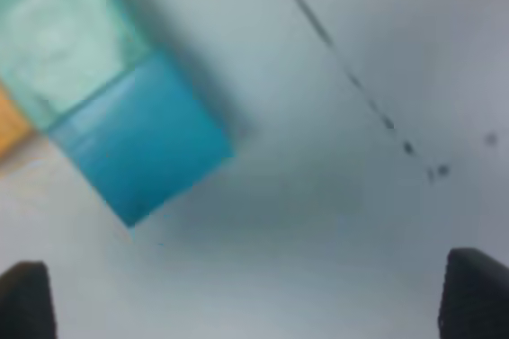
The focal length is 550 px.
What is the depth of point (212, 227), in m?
0.179
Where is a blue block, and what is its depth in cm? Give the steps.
Position in the image: (142, 140)
Endpoints: (89, 180), (197, 101)
Span in pixels = √((197 − 89)² + (180 − 101)²) = 134 px
Actual span ≈ 3.9 cm
Distance from the camera = focal length × actual span / span in pixels = 550 × 3.9 / 134 = 16.0 cm
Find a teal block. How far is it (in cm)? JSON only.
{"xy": [54, 31], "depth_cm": 14.9}
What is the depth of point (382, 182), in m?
0.180
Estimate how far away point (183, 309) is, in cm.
18.5
